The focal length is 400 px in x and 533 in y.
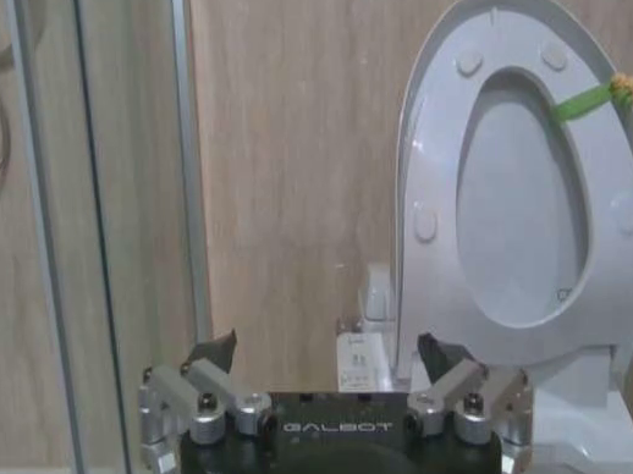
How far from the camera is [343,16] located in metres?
0.85

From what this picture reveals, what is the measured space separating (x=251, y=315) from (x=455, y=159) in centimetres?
57.7

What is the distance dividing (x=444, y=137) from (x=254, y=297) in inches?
21.67

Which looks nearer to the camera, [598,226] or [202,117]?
[598,226]

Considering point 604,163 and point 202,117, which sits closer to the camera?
point 604,163

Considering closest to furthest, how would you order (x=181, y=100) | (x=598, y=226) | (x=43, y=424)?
(x=598, y=226) → (x=181, y=100) → (x=43, y=424)

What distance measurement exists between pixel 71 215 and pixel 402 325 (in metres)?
0.51

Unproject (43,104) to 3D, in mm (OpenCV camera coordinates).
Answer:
(-401, -146, 570)

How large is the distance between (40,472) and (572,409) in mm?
1253

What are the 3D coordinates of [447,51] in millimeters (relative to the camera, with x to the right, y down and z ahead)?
(207, -220, 621)

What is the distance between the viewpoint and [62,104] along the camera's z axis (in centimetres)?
57.7

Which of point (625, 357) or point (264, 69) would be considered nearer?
point (625, 357)

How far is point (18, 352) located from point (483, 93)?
1.14m

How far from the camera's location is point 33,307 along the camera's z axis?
3.158 ft

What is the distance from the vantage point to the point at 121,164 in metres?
0.67

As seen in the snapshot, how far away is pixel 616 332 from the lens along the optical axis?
0.61 m

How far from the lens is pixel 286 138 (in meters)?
0.91

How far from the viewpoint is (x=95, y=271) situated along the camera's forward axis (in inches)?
22.95

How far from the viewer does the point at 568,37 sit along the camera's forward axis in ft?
2.02

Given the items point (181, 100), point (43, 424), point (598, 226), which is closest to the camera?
point (598, 226)

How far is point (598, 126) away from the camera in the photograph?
597mm

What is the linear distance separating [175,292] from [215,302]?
0.394 feet

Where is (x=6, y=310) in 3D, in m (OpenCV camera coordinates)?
(-0.763, 0.136, 0.964)
